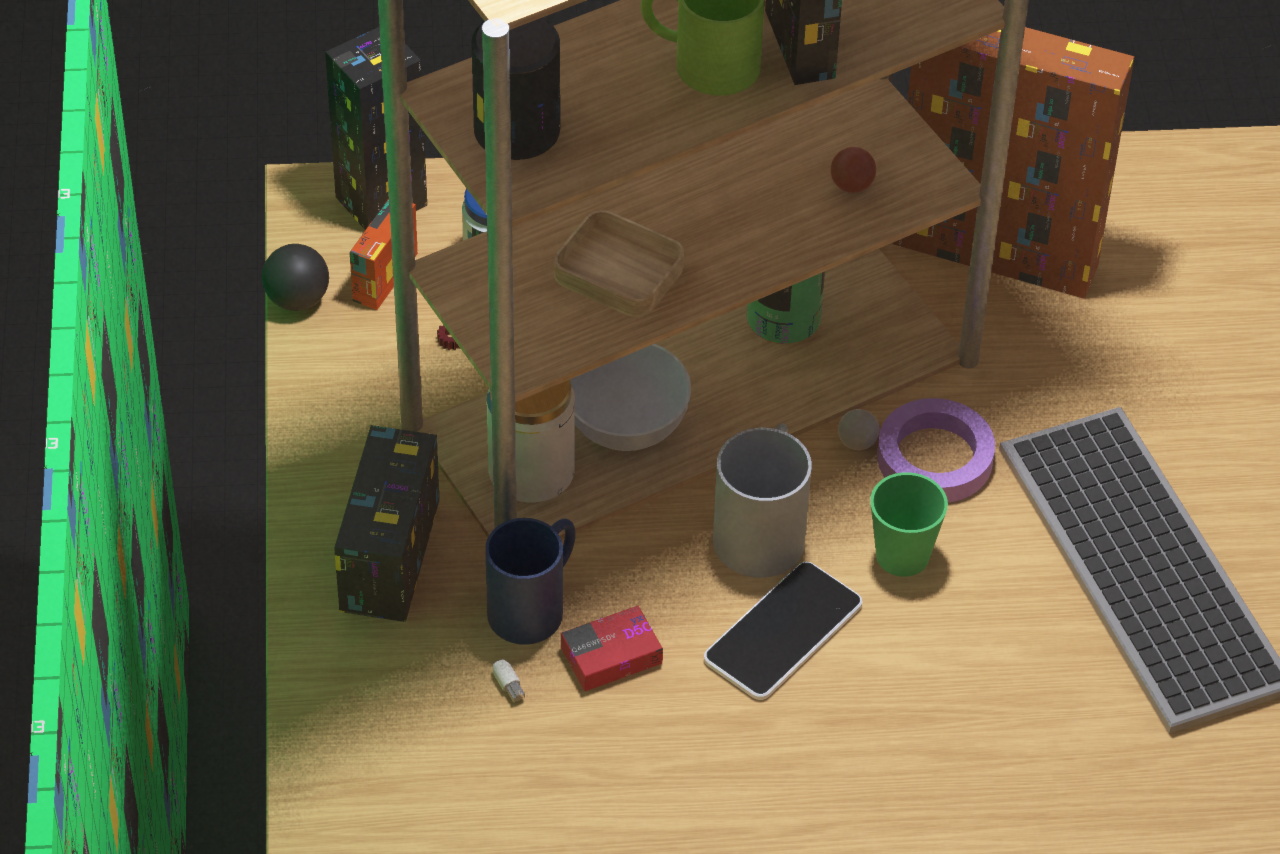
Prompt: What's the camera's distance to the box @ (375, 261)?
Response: Approx. 3.42 metres

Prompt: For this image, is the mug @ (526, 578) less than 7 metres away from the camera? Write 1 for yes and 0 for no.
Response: 1

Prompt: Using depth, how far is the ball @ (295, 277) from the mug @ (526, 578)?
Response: Approx. 0.47 metres

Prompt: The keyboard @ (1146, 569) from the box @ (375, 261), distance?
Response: Approx. 0.81 metres

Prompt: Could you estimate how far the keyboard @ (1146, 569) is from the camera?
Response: Approx. 3.25 metres

